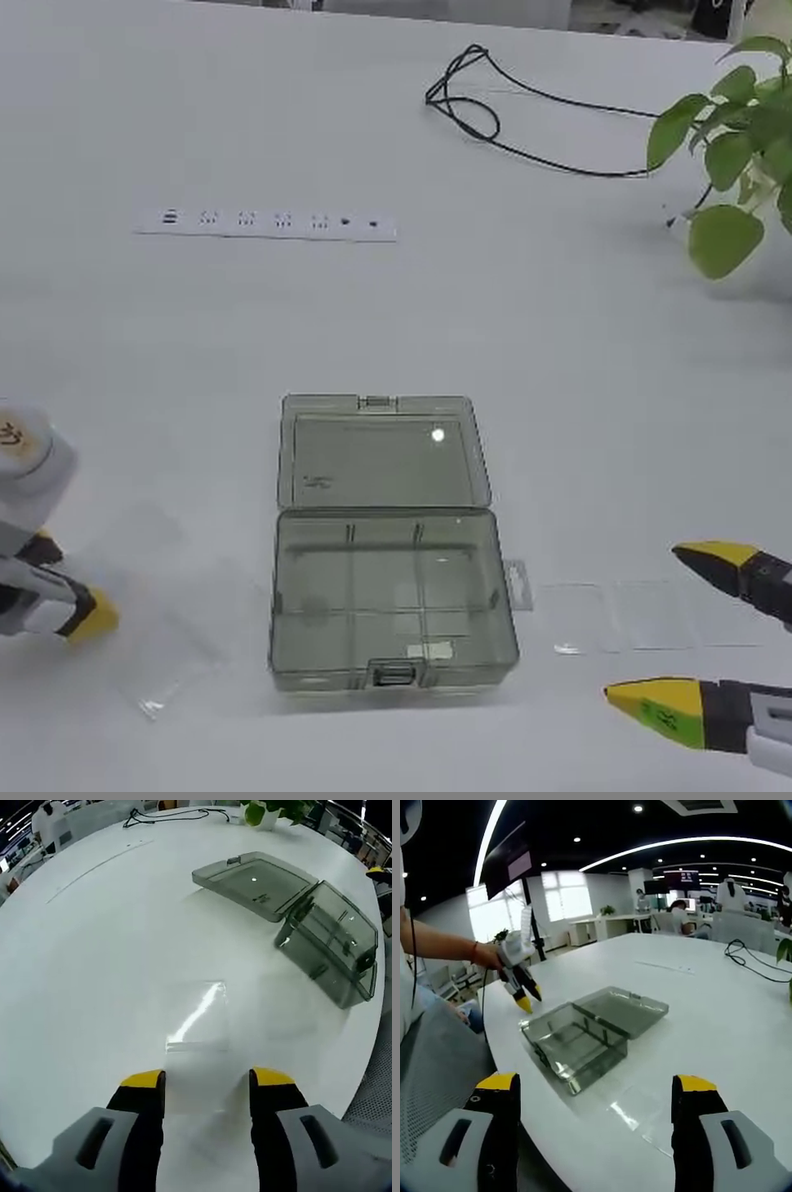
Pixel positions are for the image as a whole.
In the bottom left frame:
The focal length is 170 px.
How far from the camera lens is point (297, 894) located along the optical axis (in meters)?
0.162

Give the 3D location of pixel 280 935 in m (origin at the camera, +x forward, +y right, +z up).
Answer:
(0.148, 0.083, 0.060)

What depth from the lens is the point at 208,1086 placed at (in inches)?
4.78

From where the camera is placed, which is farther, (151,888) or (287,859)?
(287,859)

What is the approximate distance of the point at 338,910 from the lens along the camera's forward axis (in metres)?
0.172

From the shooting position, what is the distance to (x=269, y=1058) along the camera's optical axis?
12.8 centimetres

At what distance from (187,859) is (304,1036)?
12.47 inches

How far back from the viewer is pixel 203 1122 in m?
0.110

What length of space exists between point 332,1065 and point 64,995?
0.944 feet

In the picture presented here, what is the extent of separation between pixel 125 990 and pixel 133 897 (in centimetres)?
13.7

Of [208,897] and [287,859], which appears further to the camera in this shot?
[287,859]

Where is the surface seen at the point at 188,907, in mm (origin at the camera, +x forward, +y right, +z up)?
(184, -10, 103)

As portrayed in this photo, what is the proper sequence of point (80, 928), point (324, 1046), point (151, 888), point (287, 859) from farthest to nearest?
1. point (287, 859)
2. point (151, 888)
3. point (80, 928)
4. point (324, 1046)

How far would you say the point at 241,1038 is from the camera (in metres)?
0.134

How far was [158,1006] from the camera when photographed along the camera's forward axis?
0.471ft

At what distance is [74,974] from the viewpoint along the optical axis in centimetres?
15.5

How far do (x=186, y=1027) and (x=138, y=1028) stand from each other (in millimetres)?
41
